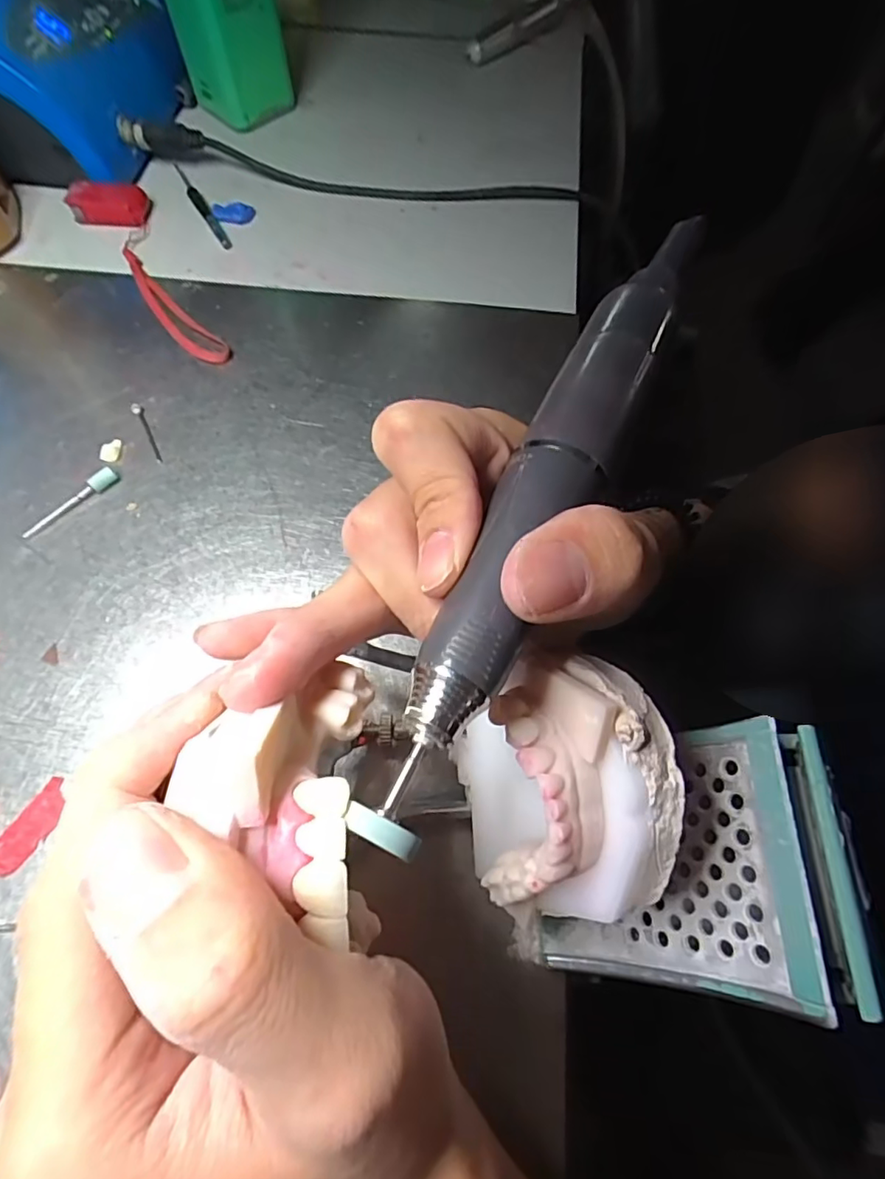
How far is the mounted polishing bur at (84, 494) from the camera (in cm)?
26.5
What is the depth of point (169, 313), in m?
0.318
